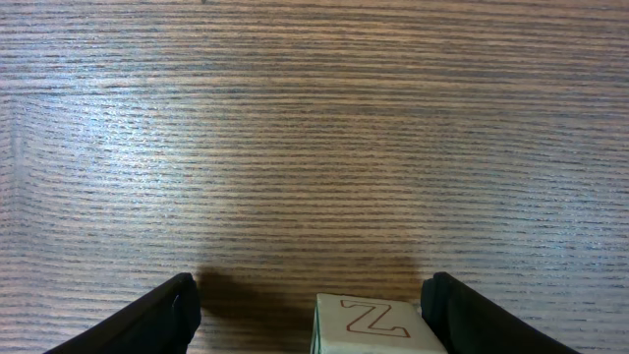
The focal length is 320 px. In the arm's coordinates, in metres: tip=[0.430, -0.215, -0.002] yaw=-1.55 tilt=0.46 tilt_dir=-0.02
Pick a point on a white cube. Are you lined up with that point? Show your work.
White cube: pixel (364, 325)
Going straight down, the gripper lands at: (312, 290)
Offset right in the picture ≈ 0.013 m
Offset up in the picture ≈ -0.004 m
Picture right, in the arm's axes = (cos(yaw), sin(yaw)) = (cos(-1.55), sin(-1.55)) = (0.021, -1.000)
Picture up, in the arm's axes = (-sin(yaw), cos(yaw)) = (1.000, 0.021)
Move = offset right × picture right + offset up × picture up = 0.013 × (0.021, -1.000) + (-0.004) × (1.000, 0.021) = (-0.004, -0.013) m
Target = tip + move = (0.430, -0.215) + (-0.004, -0.013) = (0.426, -0.228) m
Distance to move = √((-0.004)² + (-0.013)²) = 0.014 m
Lined up (within 0.02 m)? 0.014 < 0.02, so yes
